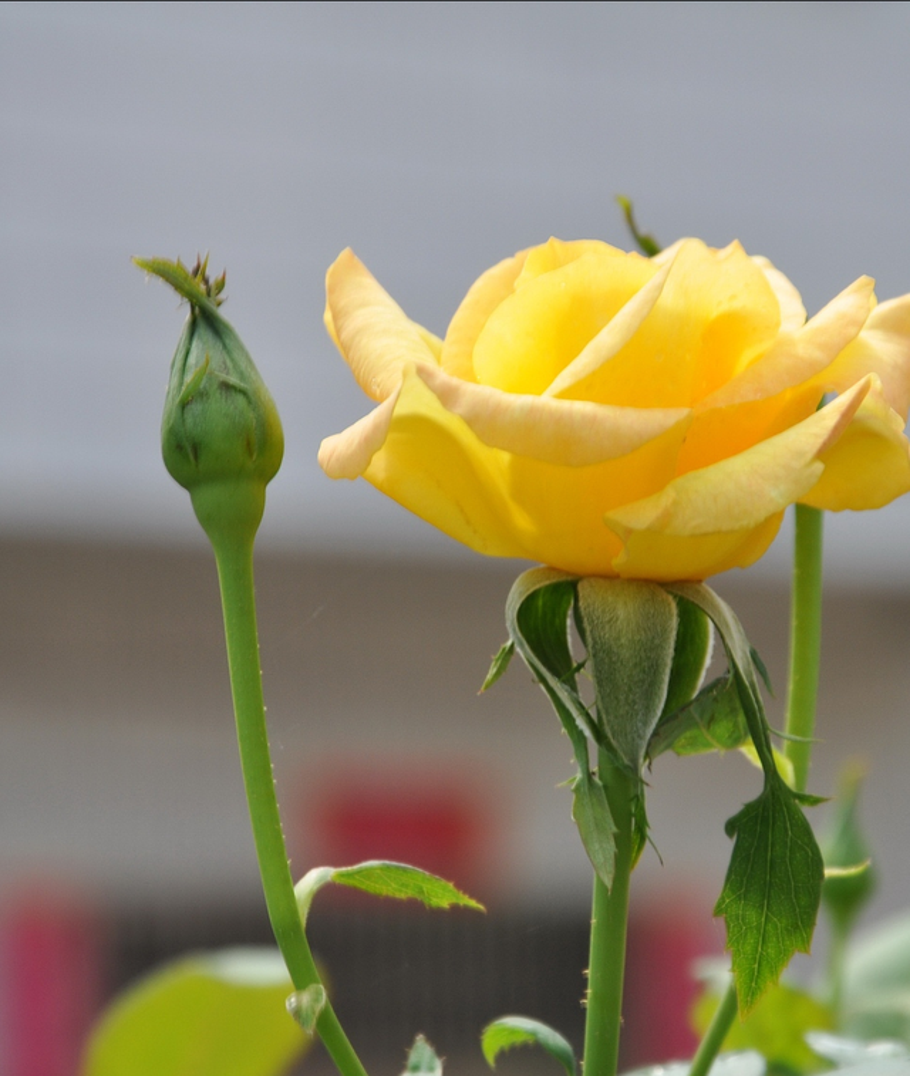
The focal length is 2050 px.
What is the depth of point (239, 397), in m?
0.315
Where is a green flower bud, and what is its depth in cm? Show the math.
Location: (218, 412)
Edge pixels: (178, 262), (241, 535)
Size in the image = √((241 - 178)² + (535 - 262)²) = 280 px
Real size ≈ 4.3 cm
Distance from the camera = focal length × real size / size in the image = 2050 × 4.3 / 280 = 31.5 cm
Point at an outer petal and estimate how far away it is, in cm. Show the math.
Location: (508, 478)
Edge pixels: (326, 441), (661, 486)
Size in the image = √((661 - 326)² + (486 - 441)²) = 338 px
Real size ≈ 5.2 cm
Distance from the camera = focal length × real size / size in the image = 2050 × 5.2 / 338 = 31.5 cm
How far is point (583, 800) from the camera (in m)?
0.318
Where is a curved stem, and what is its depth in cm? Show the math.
Location: (796, 714)
Edge pixels: (707, 1072), (818, 509)
Size in the image = √((818 - 707)² + (1072 - 509)²) = 574 px
Real size ≈ 10.3 cm
Distance from the camera = focal length × real size / size in the image = 2050 × 10.3 / 574 = 36.8 cm
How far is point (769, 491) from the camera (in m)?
0.294
